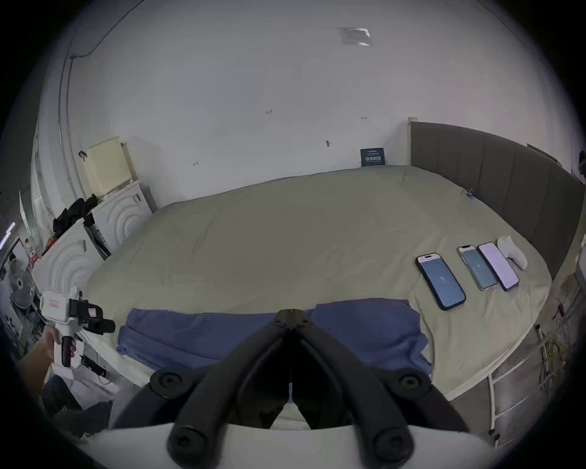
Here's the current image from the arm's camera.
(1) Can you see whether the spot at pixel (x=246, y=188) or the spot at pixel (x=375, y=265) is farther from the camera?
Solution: spot at pixel (x=246, y=188)
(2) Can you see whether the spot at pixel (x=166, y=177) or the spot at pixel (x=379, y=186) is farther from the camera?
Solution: spot at pixel (x=166, y=177)
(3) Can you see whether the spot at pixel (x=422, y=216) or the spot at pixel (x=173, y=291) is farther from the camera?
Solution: spot at pixel (x=422, y=216)
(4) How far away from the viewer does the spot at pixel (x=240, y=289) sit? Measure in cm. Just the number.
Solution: 37.0
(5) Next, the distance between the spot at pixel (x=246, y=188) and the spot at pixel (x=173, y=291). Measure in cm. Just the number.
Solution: 81.7
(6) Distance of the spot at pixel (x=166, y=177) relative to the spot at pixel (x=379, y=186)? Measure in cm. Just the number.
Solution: 155.0
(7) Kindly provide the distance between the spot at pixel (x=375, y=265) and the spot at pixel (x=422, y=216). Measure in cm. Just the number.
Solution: 28.5
